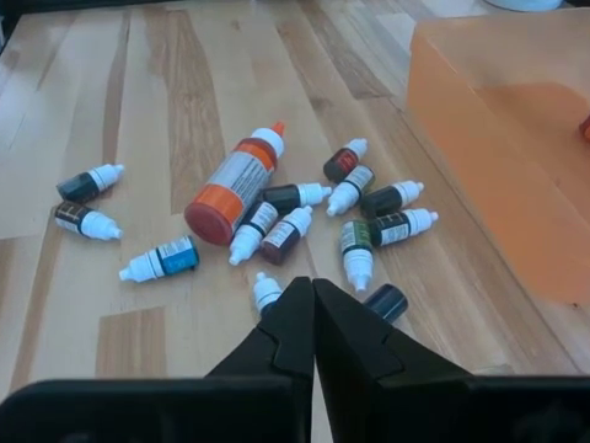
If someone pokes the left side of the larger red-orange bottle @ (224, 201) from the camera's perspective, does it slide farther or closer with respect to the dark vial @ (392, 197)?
closer
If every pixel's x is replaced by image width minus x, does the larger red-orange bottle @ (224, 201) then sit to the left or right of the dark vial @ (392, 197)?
right
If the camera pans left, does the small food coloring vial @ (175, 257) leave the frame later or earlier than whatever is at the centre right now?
later
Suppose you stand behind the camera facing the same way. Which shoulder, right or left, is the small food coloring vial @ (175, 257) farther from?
right
